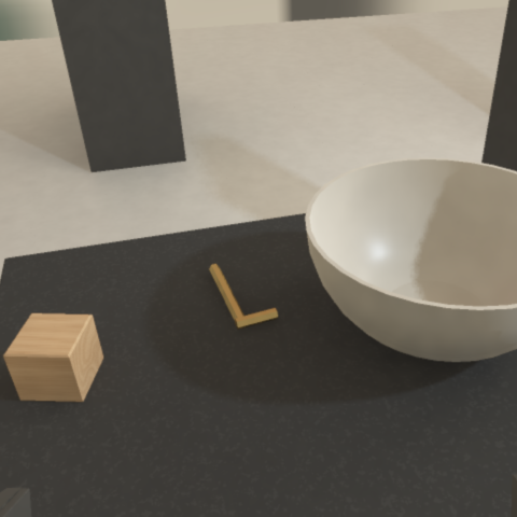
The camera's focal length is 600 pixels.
Estimate the left/right move needed to align the gripper with the block at column 55, row 358. Answer: 13.8 centimeters to the left.
Along the gripper's forward direction, how far do the fingertips have left to the hex key at column 234, row 305? Answer: About 31.7 centimeters.
Check which is nearer my gripper tips — the spot at column 225, row 340 or the bowl at column 450, row 255. Answer: The spot at column 225, row 340.
How far are the pincers' tips from the spot at column 506, row 470? Answer: About 24.6 centimeters.
If the gripper moves 29 centimeters in the direction it points, is it still short of the block at column 55, row 358, or not? Answer: Nope.
How far must the arm move sideways so the gripper is aligned with the hex key at column 234, row 305? Answer: 4.3 centimeters to the left.
